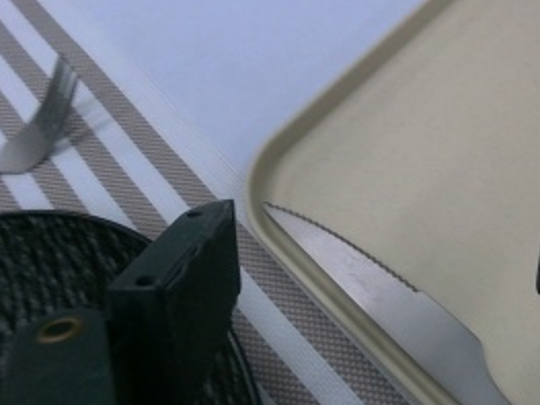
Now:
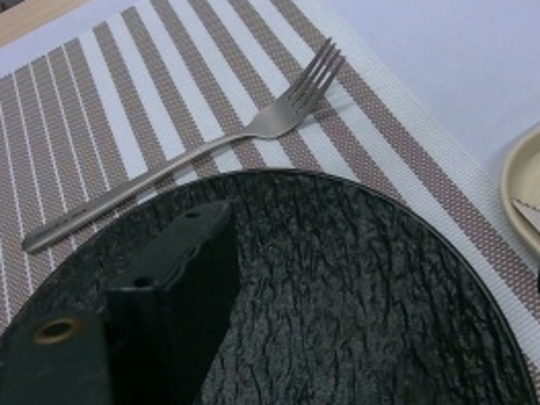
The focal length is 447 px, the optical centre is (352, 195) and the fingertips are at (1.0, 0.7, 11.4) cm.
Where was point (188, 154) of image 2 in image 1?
out of view
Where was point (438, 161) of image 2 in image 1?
[198, 173]
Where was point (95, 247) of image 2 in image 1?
out of view
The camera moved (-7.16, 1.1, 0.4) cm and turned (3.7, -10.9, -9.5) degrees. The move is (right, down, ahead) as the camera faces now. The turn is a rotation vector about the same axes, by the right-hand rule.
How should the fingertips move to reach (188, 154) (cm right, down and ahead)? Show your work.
Same point in image 1: out of view, so can't triangulate
Depth by eye ~ 24.1 cm
Right of the camera = (x - centre x) * depth / focal length = (188 - 352) * 24.1 / 447 = -8.8 cm
Down from the camera = (y - centre y) * depth / focal length = (154 - 195) * 24.1 / 447 = -2.2 cm
Offset = (right, down, depth) - fingertips = (-8.8, -2.2, 24.1) - (1.0, 0.7, 11.4) = (-9.8, -2.9, 12.7) cm
Would closing now pinch that exact spot? no
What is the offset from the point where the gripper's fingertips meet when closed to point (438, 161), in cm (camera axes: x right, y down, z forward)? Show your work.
Same point in image 1: (198, 173)
Lens distortion: small
Corrected for the turn = (198, 173) rotated by (-3.7, 10.9, 9.5) degrees = (291, 185)
Shift in x = 291 - 438 = -147 px
Pixels from centre = 291 - 352 = -61 px
Depth = (focal length * move right - pixels from centre * move ahead) / shift = (447 * (-7.16) - (-61) * 0.4) / (-147) = (-3200.52 - (-24.4)) / (-147) = -3176.12 / (-147) = 21.6 cm
Right of the camera = (x - centre x) * depth / focal length = (438 - 352) * 21.6 / 447 = 4.2 cm
Down from the camera = (y - centre y) * depth / focal length = (161 - 195) * 21.6 / 447 = -1.6 cm
Offset = (right, down, depth) - fingertips = (4.2, -1.6, 21.6) - (1.0, 0.7, 11.4) = (3.2, -2.3, 10.2) cm
Would closing now pinch that exact spot? no
